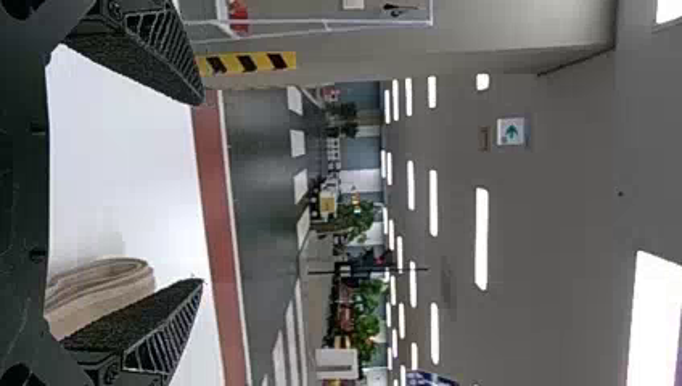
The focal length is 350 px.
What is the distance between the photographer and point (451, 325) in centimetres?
607.9

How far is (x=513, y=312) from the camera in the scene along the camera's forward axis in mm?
3700

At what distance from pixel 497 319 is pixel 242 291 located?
9.747 ft

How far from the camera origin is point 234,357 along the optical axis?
3071 mm

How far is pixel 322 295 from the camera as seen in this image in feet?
31.584

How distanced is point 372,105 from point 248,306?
7906 millimetres

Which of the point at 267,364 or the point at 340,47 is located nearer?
the point at 340,47

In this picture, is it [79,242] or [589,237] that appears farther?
[589,237]

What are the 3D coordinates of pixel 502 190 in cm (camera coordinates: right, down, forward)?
(176.1, -1.2, 378.7)

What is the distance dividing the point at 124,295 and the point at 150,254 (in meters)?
0.144

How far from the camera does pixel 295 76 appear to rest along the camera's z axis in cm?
252.0

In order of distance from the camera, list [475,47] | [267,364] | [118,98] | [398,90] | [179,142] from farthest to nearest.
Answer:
[398,90] → [267,364] → [475,47] → [179,142] → [118,98]

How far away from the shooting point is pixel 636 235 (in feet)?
6.641

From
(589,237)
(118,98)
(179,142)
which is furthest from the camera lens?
(589,237)

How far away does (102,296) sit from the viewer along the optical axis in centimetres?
34.4

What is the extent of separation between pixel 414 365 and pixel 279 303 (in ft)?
18.742

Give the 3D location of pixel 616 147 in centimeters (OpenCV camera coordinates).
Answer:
(169.6, -27.5, 212.1)

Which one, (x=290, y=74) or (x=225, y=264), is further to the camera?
(x=225, y=264)

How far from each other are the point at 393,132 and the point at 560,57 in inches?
281.45

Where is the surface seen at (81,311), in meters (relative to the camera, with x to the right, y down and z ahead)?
(-0.244, 0.112, 0.324)

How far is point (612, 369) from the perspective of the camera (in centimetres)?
231.1

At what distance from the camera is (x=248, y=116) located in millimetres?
3937

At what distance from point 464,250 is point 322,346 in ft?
18.147
